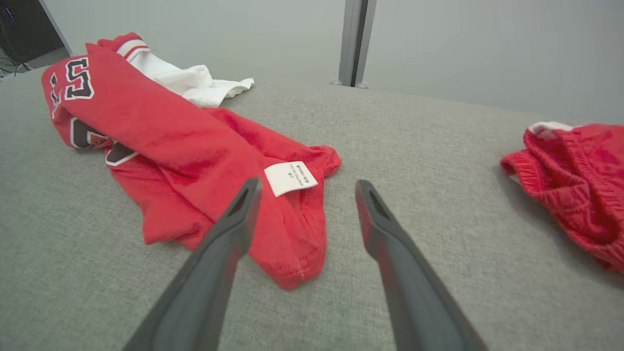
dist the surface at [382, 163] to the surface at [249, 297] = 0.149 meters.
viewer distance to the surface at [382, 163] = 0.213 meters.
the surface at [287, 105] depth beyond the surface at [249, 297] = 0.158 meters.
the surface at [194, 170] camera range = 0.165 meters.
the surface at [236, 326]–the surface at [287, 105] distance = 0.236 meters.
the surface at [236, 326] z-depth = 0.125 meters.
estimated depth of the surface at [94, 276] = 0.141 meters.
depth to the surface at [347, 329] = 0.124 meters.
